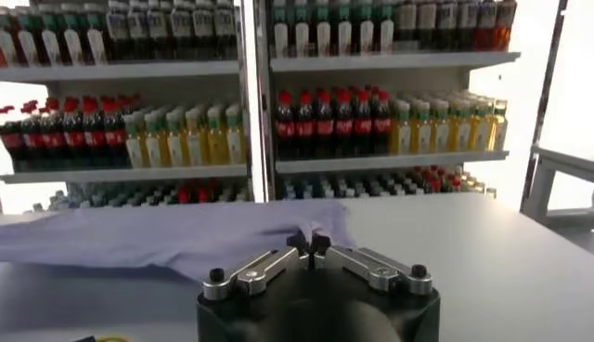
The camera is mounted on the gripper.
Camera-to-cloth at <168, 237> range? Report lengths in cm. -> 48.3 cm
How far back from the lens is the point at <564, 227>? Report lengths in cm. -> 200.0 cm
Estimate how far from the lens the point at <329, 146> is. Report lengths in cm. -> 113.9 cm
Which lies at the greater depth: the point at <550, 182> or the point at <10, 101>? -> the point at <10, 101>
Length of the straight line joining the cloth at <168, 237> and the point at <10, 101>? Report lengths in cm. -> 171.9 cm
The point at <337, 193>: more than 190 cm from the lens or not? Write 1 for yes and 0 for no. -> 0
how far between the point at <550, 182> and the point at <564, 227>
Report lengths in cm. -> 140.8 cm
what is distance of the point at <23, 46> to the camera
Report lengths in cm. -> 101.7 cm
